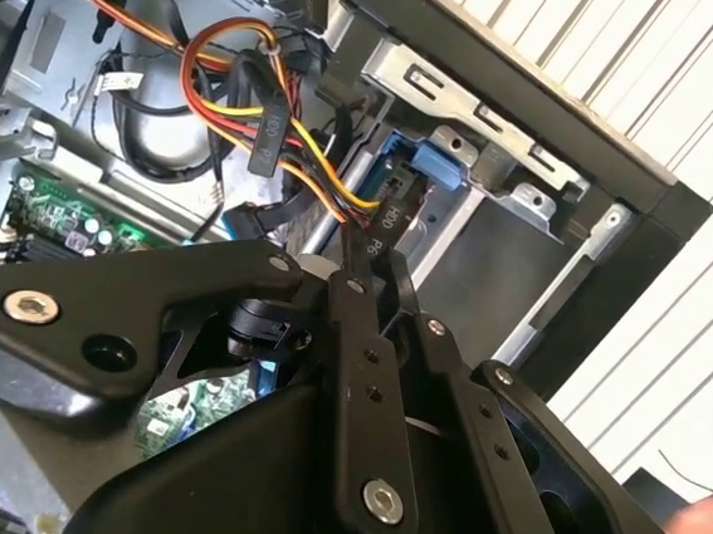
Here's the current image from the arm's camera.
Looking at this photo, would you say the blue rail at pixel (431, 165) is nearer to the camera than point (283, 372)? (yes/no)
no
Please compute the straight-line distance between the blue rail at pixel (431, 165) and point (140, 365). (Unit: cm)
12.1 centimeters
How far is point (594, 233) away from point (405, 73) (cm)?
8.6 centimeters
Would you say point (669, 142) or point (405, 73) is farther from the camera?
point (669, 142)
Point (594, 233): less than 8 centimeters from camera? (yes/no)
no
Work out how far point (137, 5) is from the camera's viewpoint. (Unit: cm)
27.9 centimeters
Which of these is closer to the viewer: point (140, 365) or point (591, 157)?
point (140, 365)
